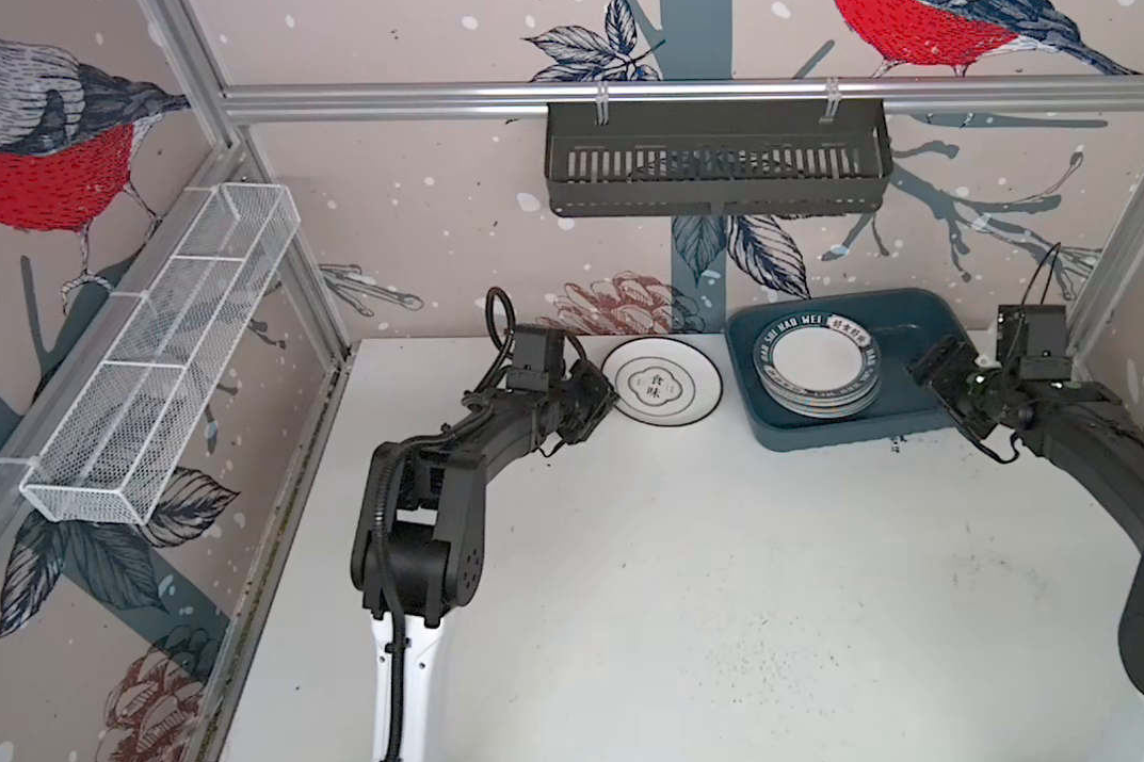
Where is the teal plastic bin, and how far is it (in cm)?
(775, 425), 107.6 cm
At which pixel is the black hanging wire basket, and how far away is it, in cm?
(666, 159), 107.5 cm
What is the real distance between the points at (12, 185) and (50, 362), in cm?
15.7
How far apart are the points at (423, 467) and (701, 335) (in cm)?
66.5
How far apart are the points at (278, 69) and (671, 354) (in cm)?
61.9
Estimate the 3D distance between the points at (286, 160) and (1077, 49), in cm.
100.6
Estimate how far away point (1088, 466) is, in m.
0.633
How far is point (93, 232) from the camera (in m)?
0.769
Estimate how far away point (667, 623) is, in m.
0.926
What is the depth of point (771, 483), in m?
1.072
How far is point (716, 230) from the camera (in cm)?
112.9
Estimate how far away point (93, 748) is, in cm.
75.9
